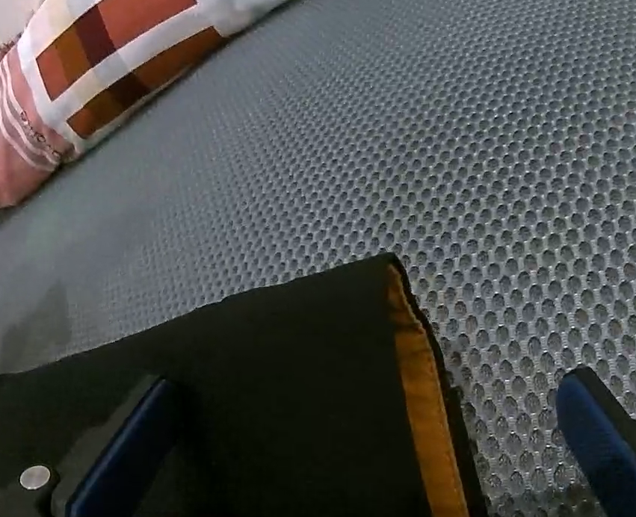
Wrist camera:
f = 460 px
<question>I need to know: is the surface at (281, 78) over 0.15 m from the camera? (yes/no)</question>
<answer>Yes</answer>
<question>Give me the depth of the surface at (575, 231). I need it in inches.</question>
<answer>Approximately 4.8 in.</answer>
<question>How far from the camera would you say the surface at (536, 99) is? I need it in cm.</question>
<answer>I'd say 15.5 cm.</answer>
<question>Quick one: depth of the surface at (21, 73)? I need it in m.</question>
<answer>I'd say 0.359 m.</answer>
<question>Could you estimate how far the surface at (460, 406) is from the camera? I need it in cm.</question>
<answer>That's 11.5 cm.</answer>
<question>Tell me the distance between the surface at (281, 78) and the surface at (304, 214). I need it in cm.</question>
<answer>Just about 12.3 cm.</answer>
